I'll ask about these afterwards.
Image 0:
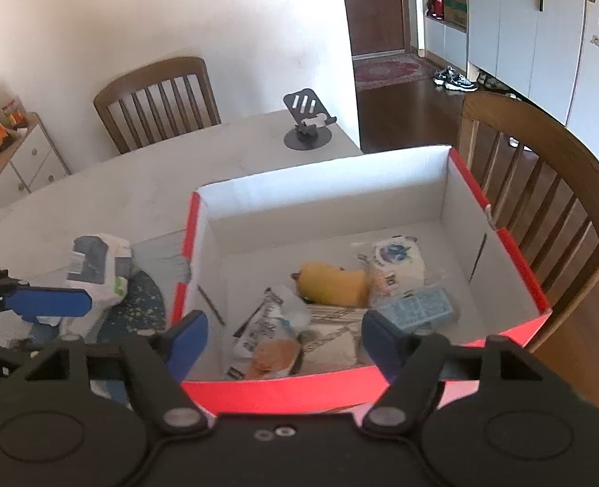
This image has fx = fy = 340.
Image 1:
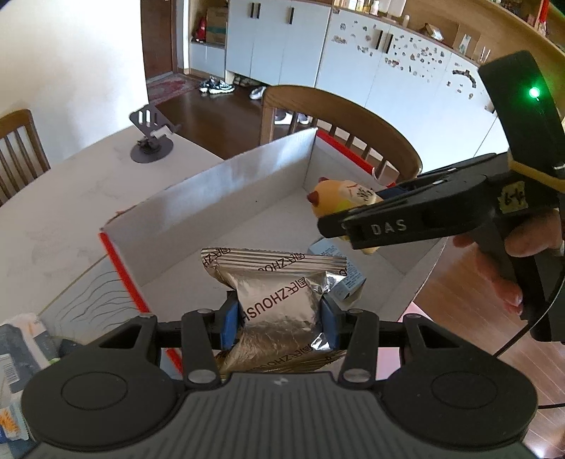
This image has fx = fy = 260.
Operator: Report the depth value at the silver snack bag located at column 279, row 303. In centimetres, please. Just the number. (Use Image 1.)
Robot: 13.3
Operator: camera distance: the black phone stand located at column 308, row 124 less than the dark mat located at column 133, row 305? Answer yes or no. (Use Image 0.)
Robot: no
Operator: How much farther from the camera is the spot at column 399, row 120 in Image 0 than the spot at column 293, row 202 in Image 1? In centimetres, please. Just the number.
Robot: 161.7
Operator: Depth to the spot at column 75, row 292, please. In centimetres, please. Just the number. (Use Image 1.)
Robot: 25.3
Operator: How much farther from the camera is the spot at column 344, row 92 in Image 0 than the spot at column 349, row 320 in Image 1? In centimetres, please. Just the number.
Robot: 125.3
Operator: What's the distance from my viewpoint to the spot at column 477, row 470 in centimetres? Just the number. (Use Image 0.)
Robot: 4.0
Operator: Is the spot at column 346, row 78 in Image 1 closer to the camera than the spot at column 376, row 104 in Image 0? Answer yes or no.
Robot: yes
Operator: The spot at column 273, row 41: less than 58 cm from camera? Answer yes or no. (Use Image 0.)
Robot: no
